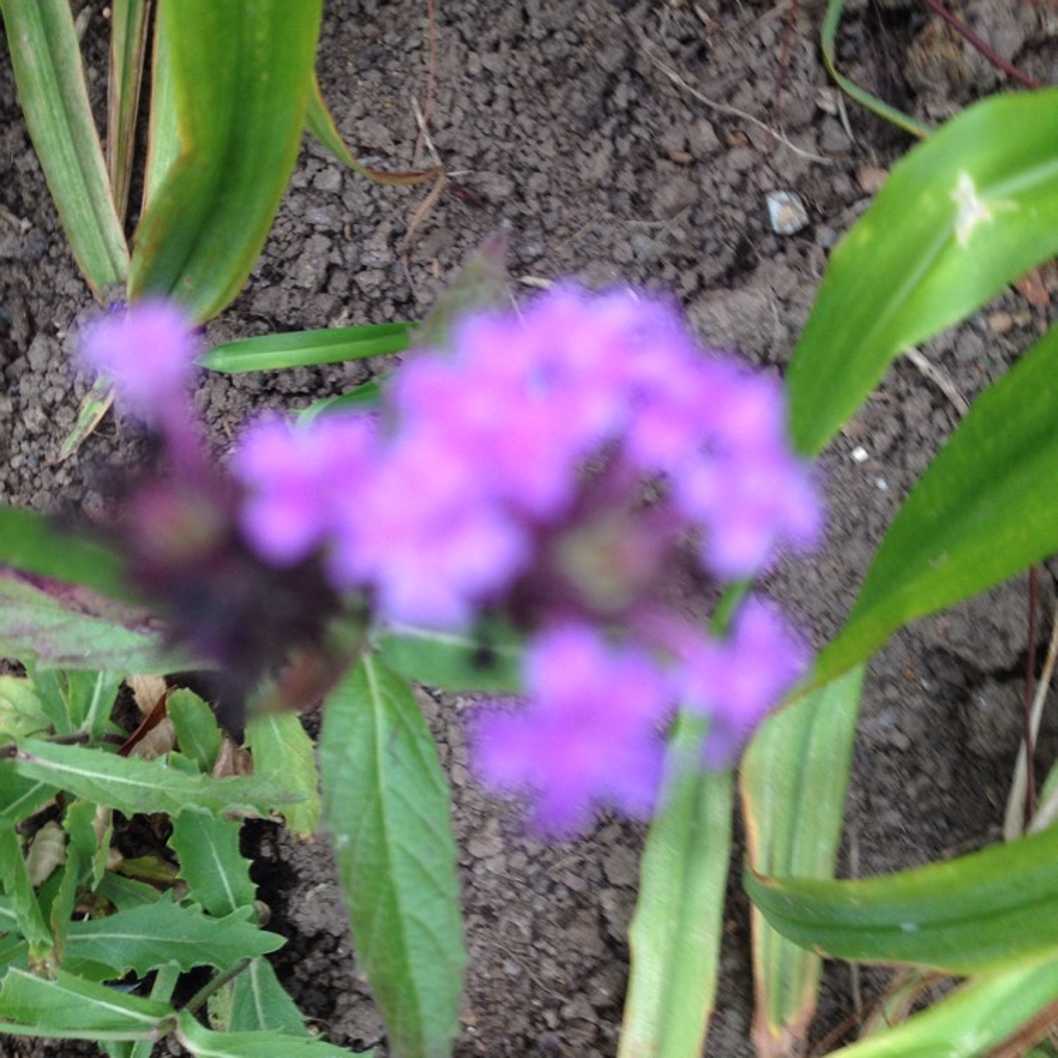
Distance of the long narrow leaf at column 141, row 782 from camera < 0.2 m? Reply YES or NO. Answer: NO
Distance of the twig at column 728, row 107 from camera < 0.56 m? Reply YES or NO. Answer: YES
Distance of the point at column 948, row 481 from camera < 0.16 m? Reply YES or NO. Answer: NO
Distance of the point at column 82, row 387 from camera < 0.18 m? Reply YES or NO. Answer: NO
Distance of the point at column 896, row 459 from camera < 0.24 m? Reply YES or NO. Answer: NO
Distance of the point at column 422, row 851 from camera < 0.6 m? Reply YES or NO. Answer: YES
